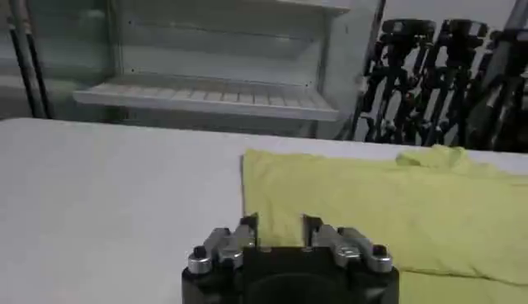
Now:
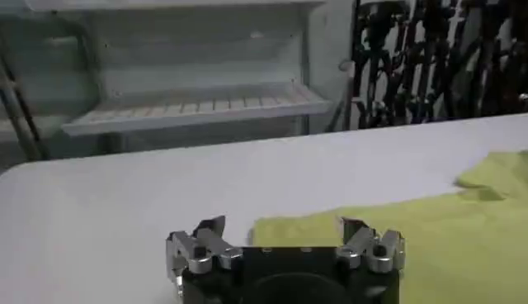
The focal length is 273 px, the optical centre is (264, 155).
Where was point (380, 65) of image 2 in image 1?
[396, 84]
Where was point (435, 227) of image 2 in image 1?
[402, 248]
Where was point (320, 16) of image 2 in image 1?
[342, 24]
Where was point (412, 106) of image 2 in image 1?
[423, 131]
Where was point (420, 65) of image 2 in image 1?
[437, 90]
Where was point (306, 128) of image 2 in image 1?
[313, 135]
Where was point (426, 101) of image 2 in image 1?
[438, 128]
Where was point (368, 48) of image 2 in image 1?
[386, 65]
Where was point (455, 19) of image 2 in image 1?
[482, 50]
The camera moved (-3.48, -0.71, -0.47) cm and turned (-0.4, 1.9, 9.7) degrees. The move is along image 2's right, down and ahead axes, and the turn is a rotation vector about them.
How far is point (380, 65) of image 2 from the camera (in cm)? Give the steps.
Match in image 1: (396, 84)
Lens distortion: small
Without the rotation = (396, 84) rotated by (0.4, -1.9, -9.7) degrees = (372, 63)
Parallax in x = 372 - 380 = -8 px, too small to triangulate
Depth ≈ 106.0 cm
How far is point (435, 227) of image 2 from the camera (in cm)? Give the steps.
Match in image 1: (402, 248)
Lens distortion: small
Without the rotation = (402, 248) rotated by (0.4, -1.9, -9.7) degrees = (404, 221)
Parallax in x = 404 - 435 = -31 px
Pixels from centre = 404 - 264 = 140 px
Depth = (focal length · move right - pixels from centre · move ahead) / parallax = (273 · (-3.48) - 140 · (-0.47)) / (-31) = (-950.04 - (-65.8)) / (-31) = -884.24 / (-31) = 28.5 cm
